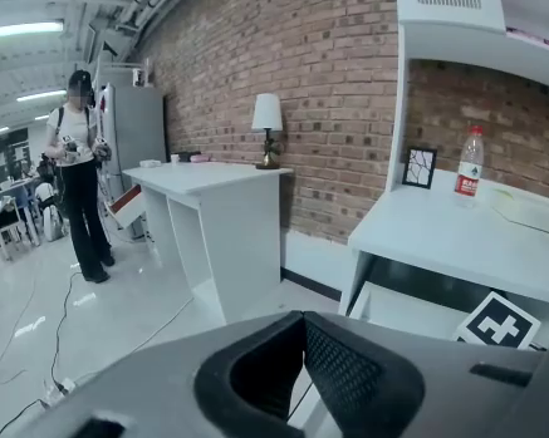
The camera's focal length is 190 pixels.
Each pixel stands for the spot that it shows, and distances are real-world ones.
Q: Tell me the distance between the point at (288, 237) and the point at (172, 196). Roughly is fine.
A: Approximately 0.7 meters
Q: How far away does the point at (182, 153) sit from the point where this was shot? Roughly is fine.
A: Approximately 1.5 meters
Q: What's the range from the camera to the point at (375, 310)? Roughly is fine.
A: Approximately 0.3 meters
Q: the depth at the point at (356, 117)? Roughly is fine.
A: Approximately 0.8 meters
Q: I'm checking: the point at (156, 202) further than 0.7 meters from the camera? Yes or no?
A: Yes
